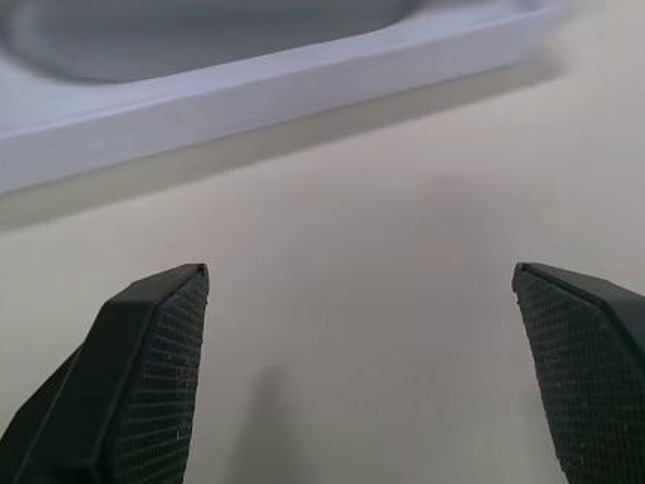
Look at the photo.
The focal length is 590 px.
Which is farther away in this picture, the surface at [245, 78] or the surface at [575, 58]?
the surface at [575, 58]
From this vantage point, how far off is the surface at [75, 361], in centimeters?
6.6 centimeters
How far away from the viewer does the surface at [15, 75] sit, in centimeters?
16.2 centimeters
Distance of the surface at [335, 61] from the lens, in centimeters?
16.6 centimeters
How much distance separates the camera from the surface at [116, 131], in centimeters?
15.1 centimeters
Estimate the distance between the camera and the surface at [227, 118]. Measure in centimeters.
16.3 centimeters
The surface at [15, 75] is how far from the surface at [227, 118], in centimeters?
6.1 centimeters
How far is the surface at [245, 78] from the surface at [575, 58], in centimeters?
11.5 centimeters
